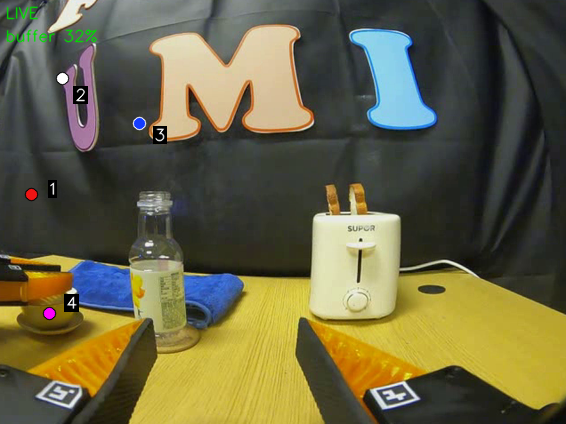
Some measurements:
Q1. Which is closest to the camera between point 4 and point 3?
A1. point 4

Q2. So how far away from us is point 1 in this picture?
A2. It's about 65.1 cm away.

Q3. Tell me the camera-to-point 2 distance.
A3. About 59.4 cm from the camera.

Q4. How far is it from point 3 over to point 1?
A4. Around 50.9 cm, point to point.

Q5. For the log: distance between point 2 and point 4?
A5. Just about 84.3 cm.

